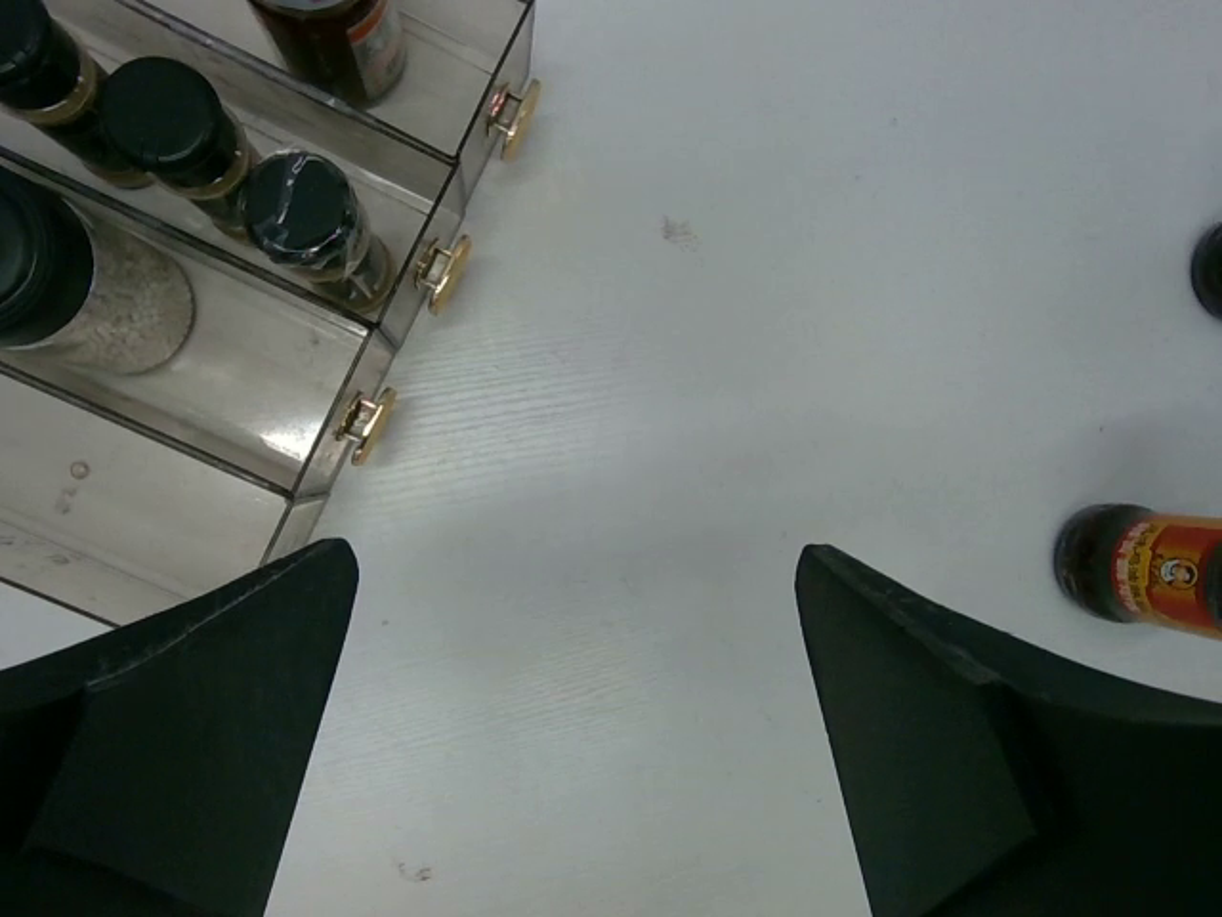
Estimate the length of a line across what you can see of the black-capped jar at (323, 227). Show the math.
Physical span ≈ 3.7 cm
Edges: (294, 271), (350, 187)
Span in pixels = sqrt((350 - 294)^2 + (271 - 187)^2) = 101 px
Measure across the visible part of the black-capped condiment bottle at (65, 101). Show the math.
Physical span ≈ 3.2 cm
Edges: (39, 127), (99, 69)
Span in pixels = sqrt((99 - 39)^2 + (127 - 69)^2) = 83 px
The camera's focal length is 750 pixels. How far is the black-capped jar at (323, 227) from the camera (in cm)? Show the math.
Depth = focal length * physical span / span in pixels = 750 * 3.7 / 101 = 27.5 cm
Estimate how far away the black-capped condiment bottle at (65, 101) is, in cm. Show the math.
Depth = focal length * physical span / span in pixels = 750 * 3.2 / 83 = 28.9 cm
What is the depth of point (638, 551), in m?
0.39
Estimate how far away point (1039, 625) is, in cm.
42.0
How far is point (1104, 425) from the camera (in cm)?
42.6
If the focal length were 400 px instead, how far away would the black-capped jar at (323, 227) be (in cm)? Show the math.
Depth = focal length * physical span / span in pixels = 400 * 3.7 / 101 = 14.7 cm
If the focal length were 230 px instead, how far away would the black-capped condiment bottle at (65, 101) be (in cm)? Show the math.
Depth = focal length * physical span / span in pixels = 230 * 3.2 / 83 = 8.9 cm
